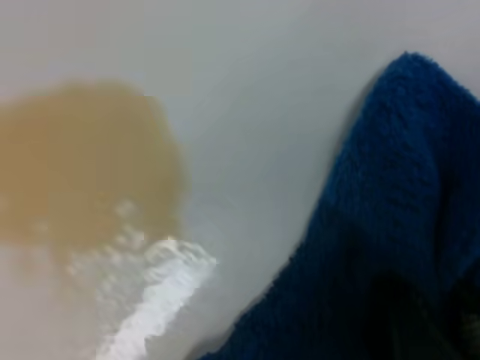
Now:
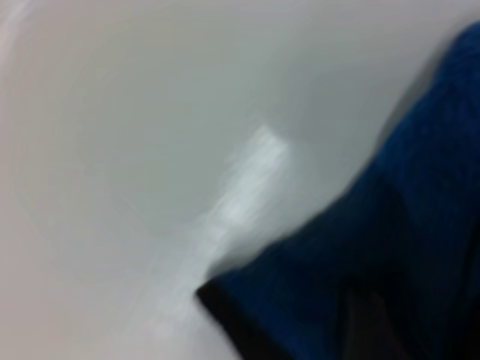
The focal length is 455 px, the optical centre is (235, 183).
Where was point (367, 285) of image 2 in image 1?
on the gripper
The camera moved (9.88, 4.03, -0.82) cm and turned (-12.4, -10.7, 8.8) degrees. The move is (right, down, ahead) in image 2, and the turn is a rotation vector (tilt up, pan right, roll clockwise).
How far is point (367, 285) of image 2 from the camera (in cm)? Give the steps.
In image 1: it moves with the camera, so can't triangulate
Estimated depth ~ 11.4 cm
